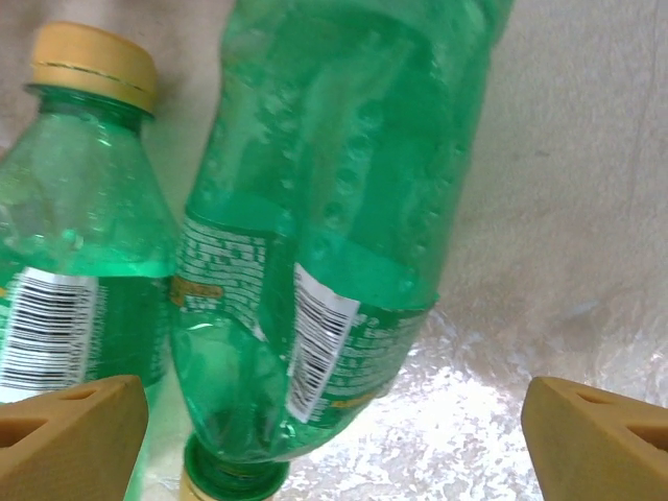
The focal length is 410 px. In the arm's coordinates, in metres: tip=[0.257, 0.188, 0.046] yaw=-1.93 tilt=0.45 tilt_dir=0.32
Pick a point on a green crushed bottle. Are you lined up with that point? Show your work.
Green crushed bottle: at (320, 209)
Spot straight below the gripper: (334, 396)
Error right in the image ≈ 0.000 m
Error up in the image ≈ 0.043 m
Image right, in the arm's axes = (cos(yaw), sin(yaw)) = (cos(-1.93), sin(-1.93)) = (-0.352, -0.936)
Image up, in the arm's axes = (-sin(yaw), cos(yaw)) = (0.936, -0.352)
Move = error right * image right + error up * image up = 0.000 * (-0.352, -0.936) + 0.043 * (0.936, -0.352) = (0.040, -0.015) m
Goal = tip + move = (0.257, 0.188) + (0.040, -0.015) = (0.297, 0.173) m
Length of the move = sqrt(0.040^2 + (-0.015)^2) = 0.043 m
Lined up (within 0.02 m)? 0.043 >= 0.02, so no
